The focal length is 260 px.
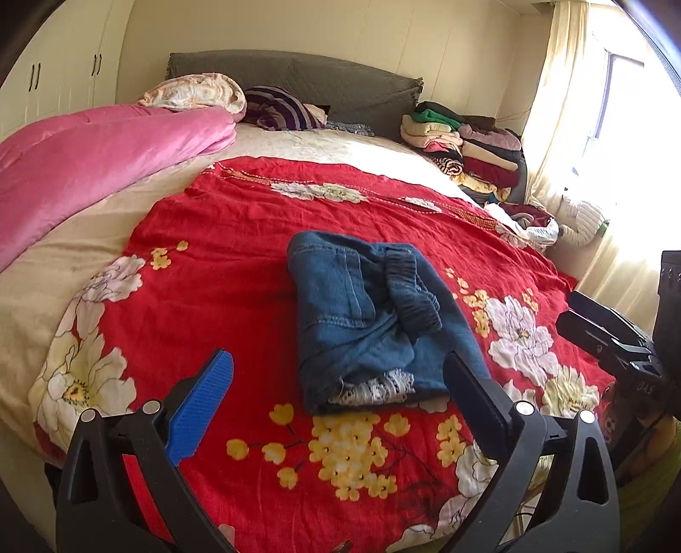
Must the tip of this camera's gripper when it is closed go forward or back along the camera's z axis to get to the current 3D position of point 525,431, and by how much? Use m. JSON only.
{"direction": "back", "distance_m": 0.080}

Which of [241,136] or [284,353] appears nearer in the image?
[284,353]

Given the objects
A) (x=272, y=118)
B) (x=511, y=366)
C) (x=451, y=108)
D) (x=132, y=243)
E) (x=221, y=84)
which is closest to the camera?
(x=511, y=366)

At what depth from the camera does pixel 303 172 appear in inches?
24.31

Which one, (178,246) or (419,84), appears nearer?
(178,246)

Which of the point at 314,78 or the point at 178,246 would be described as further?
the point at 314,78

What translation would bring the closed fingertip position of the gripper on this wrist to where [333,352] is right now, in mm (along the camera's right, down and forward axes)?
(-3, 15, 48)

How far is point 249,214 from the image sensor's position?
36.6cm

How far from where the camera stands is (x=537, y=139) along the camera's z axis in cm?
130.5

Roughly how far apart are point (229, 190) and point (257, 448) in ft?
1.416

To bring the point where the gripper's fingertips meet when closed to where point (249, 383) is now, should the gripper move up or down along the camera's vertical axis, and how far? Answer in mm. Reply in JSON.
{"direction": "down", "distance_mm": 48}

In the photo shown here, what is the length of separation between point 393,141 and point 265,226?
1763 mm

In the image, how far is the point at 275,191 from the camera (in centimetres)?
47.3

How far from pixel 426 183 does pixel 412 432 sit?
2.741 ft

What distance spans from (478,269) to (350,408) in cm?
36.3

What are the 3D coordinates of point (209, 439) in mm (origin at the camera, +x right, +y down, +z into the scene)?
(-94, 117, 149)

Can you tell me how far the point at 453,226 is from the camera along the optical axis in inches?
21.62

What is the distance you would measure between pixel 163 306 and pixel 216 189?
0.305 meters

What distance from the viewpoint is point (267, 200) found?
422mm

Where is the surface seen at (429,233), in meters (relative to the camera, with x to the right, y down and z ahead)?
(0.182, -0.094, 0.492)

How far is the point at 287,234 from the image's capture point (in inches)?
13.96

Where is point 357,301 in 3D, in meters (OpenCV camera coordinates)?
(0.016, 0.018, 0.220)

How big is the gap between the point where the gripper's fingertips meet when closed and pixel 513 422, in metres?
0.091

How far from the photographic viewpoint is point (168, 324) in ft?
0.667

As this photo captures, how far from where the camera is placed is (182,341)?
19.7 cm

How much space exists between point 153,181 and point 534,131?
229.8 cm

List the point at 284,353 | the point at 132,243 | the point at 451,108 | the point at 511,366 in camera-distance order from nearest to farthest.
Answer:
1. the point at 284,353
2. the point at 511,366
3. the point at 132,243
4. the point at 451,108
